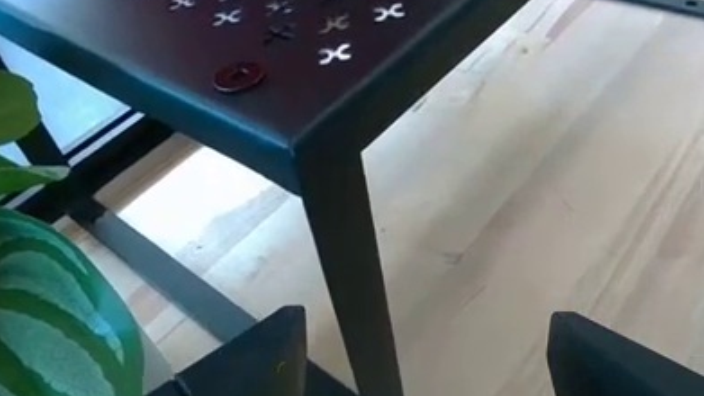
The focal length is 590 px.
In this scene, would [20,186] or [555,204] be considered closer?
[20,186]

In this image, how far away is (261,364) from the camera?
0.08 meters

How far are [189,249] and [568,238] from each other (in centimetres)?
17.4

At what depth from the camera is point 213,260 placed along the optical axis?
0.27 meters

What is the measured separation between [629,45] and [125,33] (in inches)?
11.29

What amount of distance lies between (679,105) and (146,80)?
0.867 feet

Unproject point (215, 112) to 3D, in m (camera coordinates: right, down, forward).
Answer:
(-0.025, -0.016, 0.110)

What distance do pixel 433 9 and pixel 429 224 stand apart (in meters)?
0.15

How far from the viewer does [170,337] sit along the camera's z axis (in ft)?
0.81

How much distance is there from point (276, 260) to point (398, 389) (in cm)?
11.0

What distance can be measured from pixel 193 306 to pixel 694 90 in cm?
26.7

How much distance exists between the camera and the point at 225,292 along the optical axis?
25.8 cm

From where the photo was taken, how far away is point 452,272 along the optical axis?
243 millimetres

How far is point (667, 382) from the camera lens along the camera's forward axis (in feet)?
0.24

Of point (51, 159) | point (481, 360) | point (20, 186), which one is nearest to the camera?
point (20, 186)

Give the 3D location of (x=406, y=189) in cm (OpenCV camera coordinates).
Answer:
(2.6, -0.3, 28.2)

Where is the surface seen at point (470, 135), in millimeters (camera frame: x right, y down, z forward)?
(61, -31, 300)

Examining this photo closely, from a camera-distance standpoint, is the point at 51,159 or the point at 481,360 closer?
the point at 481,360

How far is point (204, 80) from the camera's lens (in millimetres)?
117

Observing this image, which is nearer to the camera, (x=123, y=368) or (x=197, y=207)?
(x=123, y=368)

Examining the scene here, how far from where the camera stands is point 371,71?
109 mm

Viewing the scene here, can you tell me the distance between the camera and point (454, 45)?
122mm

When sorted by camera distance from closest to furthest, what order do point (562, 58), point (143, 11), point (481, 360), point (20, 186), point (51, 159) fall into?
1. point (20, 186)
2. point (143, 11)
3. point (481, 360)
4. point (51, 159)
5. point (562, 58)
